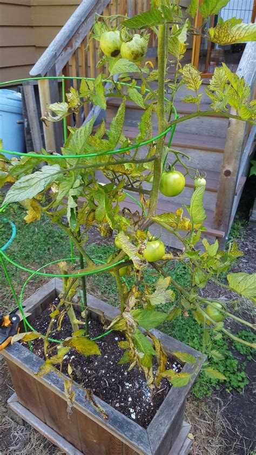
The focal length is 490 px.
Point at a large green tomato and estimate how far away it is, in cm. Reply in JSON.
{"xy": [134, 48], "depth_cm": 98.3}
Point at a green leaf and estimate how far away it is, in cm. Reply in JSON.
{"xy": [32, 184], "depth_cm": 100.3}
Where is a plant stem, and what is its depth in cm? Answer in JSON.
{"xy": [160, 120], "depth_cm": 117.2}
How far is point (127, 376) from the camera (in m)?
1.650
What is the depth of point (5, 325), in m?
1.682
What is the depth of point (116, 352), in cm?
174.0
